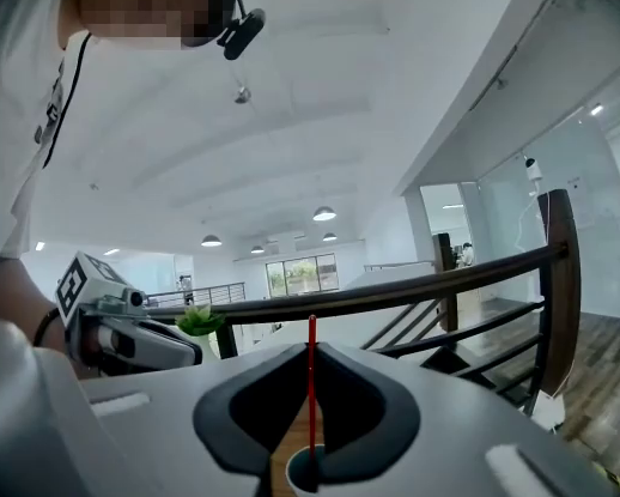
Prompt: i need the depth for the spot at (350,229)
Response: Depth: 643 centimeters.

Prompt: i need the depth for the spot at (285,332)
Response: Depth: 205 centimeters.

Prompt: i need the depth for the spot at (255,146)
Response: Depth: 326 centimeters.

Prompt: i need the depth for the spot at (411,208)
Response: Depth: 287 centimeters.

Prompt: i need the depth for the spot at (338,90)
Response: Depth: 227 centimeters.

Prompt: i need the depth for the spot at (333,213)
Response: Depth: 397 centimeters.

